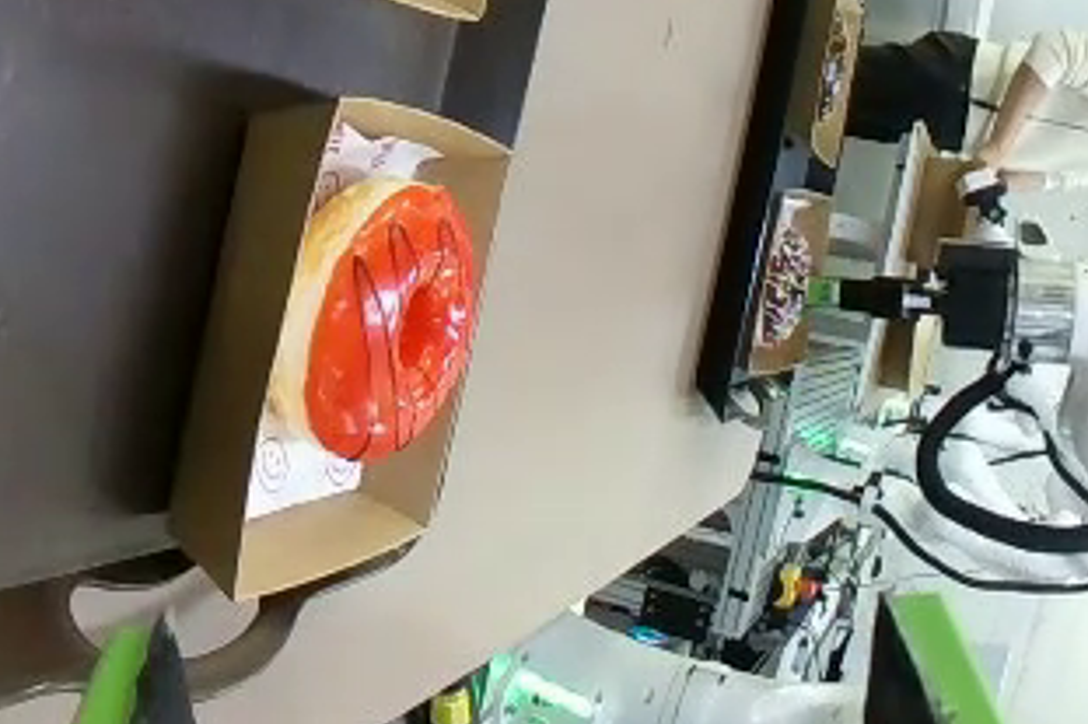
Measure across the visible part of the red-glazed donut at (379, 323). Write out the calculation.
Real size ≈ 8.9 cm
Edges: (351, 455), (409, 184)
Apparent size = √((409 − 351)² + (455 − 184)²) = 277 px
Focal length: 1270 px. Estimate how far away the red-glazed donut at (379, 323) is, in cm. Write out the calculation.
Depth = focal length × real size / apparent size = 1270 × 8.9 / 277 = 40.8 cm
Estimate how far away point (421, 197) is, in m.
0.410
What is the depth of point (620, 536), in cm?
87.3
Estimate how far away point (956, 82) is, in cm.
251.1
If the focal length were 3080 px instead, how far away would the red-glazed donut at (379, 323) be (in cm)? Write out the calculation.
Depth = focal length × real size / apparent size = 3080 × 8.9 / 277 = 99.0 cm
